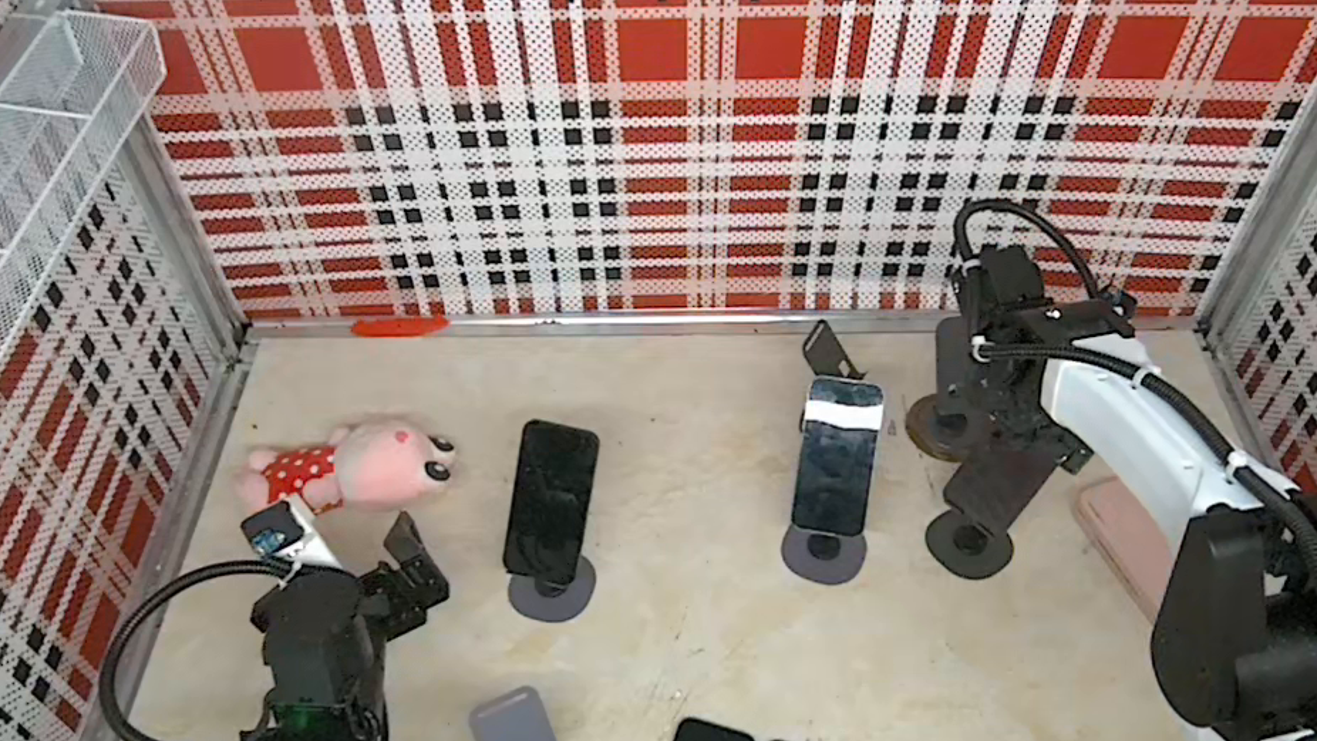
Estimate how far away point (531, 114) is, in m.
1.069
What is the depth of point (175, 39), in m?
0.984
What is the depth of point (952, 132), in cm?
109.5
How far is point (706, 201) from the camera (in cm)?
116.5
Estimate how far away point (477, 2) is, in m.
0.968
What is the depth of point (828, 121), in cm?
108.4
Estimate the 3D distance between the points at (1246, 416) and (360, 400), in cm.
101.7
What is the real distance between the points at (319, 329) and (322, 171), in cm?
22.8
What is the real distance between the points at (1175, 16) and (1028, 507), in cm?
48.3
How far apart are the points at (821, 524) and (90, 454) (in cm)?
70.4
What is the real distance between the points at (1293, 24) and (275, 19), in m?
0.957
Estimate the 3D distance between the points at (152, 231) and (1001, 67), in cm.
89.3
